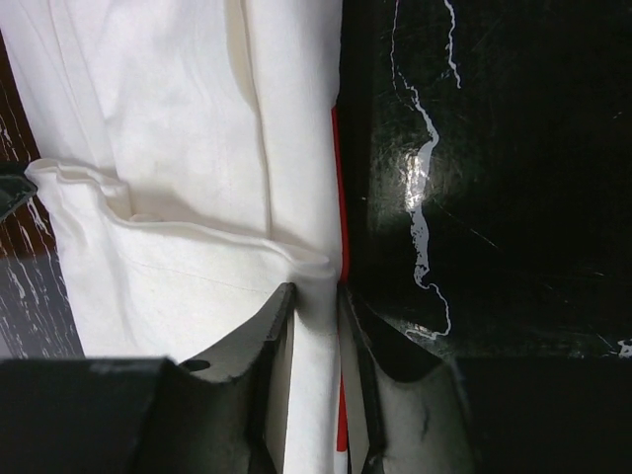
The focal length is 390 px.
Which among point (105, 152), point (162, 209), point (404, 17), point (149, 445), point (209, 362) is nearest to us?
point (149, 445)

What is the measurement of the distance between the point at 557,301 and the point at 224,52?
13.4cm

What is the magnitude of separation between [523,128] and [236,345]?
8.8 centimetres

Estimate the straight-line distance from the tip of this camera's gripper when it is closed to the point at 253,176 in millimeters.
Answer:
51

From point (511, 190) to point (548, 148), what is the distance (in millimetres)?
14

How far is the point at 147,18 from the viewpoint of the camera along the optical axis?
0.155 metres

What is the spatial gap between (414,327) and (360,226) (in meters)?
0.041

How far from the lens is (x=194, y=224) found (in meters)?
0.177

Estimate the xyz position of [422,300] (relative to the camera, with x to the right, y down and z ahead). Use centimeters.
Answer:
(3.5, 2.0, 13.3)

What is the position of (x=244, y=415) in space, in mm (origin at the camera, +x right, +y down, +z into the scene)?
(-13, 29, 64)

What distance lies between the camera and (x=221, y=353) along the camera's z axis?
8.2 cm

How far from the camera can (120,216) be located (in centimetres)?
20.6

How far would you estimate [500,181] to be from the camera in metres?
0.105

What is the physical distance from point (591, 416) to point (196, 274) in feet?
0.569

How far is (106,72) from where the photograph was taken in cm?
18.4

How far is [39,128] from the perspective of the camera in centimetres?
25.1

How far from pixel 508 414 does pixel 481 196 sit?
87 millimetres

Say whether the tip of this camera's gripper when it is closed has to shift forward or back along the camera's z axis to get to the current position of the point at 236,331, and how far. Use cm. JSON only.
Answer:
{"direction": "back", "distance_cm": 5.3}

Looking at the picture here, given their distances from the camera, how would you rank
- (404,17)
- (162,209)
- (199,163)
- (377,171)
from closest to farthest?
(404,17) → (377,171) → (199,163) → (162,209)

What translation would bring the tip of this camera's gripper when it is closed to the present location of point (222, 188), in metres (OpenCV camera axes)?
(-0.039, -0.042, 0.014)

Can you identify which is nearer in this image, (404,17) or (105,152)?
(404,17)

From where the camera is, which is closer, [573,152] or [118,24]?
[573,152]

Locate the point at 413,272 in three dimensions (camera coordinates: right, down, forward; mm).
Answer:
(32, 10, 131)

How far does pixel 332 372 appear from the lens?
0.511 feet

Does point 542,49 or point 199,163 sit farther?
point 199,163

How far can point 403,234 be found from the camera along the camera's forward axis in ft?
0.420

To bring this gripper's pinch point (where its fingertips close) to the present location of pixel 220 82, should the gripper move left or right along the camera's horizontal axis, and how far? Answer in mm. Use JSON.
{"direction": "left", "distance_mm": 35}
